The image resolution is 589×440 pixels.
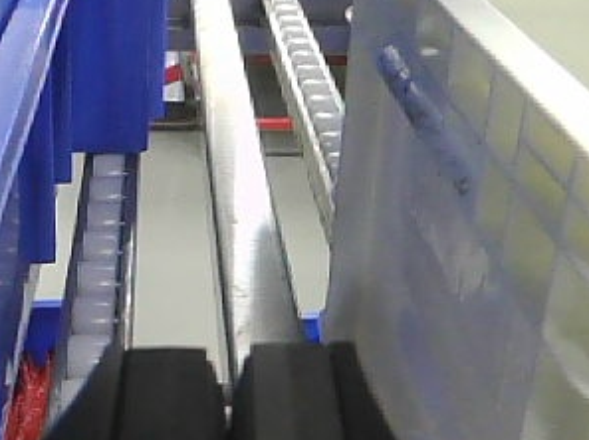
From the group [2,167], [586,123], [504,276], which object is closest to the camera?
[586,123]

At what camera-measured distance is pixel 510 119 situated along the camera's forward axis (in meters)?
0.24

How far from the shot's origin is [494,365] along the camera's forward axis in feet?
0.85

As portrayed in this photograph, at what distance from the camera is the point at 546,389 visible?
227 mm

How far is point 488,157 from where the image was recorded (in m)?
0.25

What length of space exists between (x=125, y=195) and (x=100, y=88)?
7.7 centimetres

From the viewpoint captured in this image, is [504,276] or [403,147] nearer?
[504,276]

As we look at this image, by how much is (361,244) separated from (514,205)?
186 millimetres

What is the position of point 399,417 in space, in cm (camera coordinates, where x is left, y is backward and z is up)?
(-3.8, -37.1, -7.3)

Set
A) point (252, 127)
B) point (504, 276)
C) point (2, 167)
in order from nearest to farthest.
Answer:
point (504, 276) → point (2, 167) → point (252, 127)

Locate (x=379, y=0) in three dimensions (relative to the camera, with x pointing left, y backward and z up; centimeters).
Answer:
(-3.2, -36.5, 8.2)

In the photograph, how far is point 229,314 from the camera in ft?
1.63

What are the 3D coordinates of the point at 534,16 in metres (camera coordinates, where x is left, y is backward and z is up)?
(-0.108, -0.449, 0.093)

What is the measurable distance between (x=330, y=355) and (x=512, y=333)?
141mm

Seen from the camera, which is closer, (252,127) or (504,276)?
(504,276)

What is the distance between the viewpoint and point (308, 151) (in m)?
0.79

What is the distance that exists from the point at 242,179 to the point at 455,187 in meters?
0.36

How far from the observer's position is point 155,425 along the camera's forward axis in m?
0.10

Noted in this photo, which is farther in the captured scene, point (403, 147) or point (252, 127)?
point (252, 127)

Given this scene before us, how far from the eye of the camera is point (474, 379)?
0.28 m

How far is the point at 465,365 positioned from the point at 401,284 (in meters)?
0.08

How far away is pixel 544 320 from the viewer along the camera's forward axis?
8.85 inches
